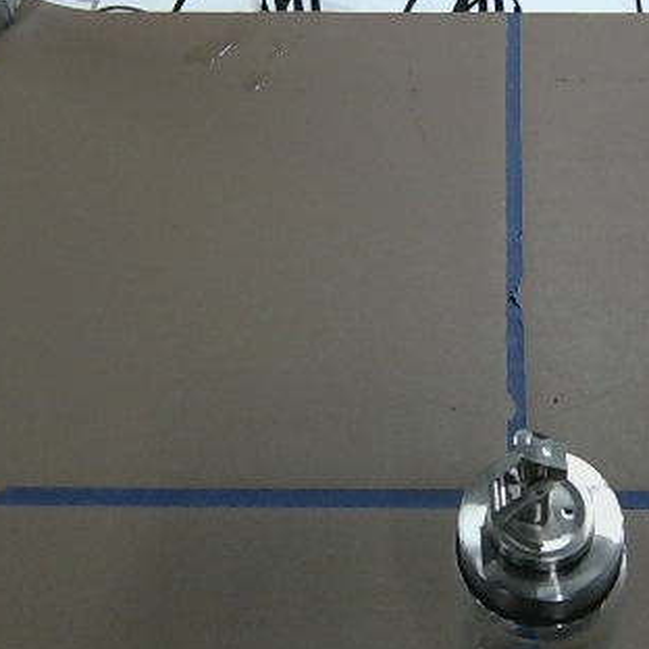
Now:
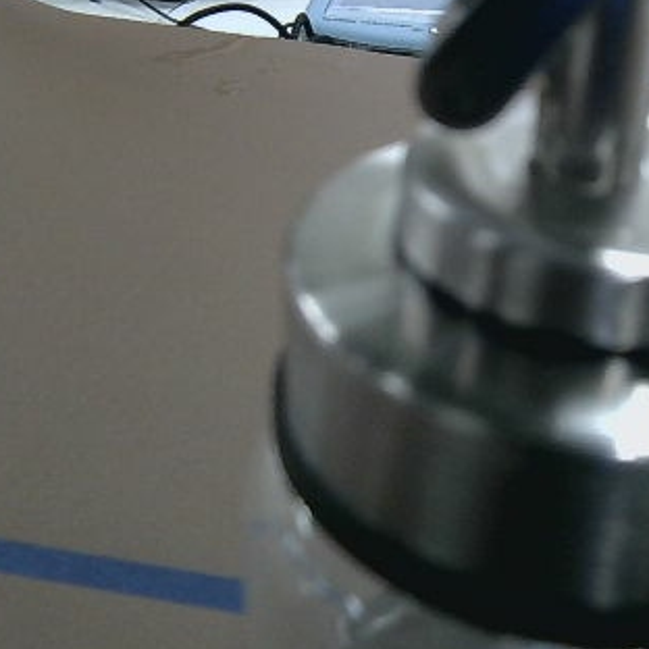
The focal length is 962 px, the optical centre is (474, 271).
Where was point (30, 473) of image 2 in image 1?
[251, 447]
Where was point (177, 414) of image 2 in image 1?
[316, 393]
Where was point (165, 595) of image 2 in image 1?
[347, 506]
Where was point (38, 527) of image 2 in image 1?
[269, 479]
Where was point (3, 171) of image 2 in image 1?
[130, 210]
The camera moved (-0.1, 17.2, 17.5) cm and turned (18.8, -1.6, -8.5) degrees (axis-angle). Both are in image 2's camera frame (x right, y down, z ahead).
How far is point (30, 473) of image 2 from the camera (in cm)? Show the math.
Same point in image 1: (251, 447)
Lens distortion: small
Corrected for the turn = (251, 447) rotated by (-18.8, 1.6, 8.5) degrees = (203, 765)
Disparity in y = 765 - 473 = 292 px
Pixels from centre = 765 - 271 = 494 px
Depth = (focal length × move down - pixels from centre × move ahead) / disparity = (962 × 17.2 - 494 × 17.5) / 292 = (16546.4 - 8645) / 292 = 7901.4 / 292 = 27.1 cm
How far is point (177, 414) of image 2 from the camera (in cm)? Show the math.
Same point in image 1: (316, 393)
Lens distortion: small
Corrected for the turn = (316, 393) rotated by (-18.8, 1.6, 8.5) degrees = (287, 711)
Disparity in y = 711 - 414 = 297 px
Pixels from centre = 711 - 271 = 440 px
Depth = (focal length × move down - pixels from centre × move ahead) / disparity = (962 × 17.2 - 440 × 17.5) / 297 = (16546.4 - 7700) / 297 = 8846.4 / 297 = 29.8 cm
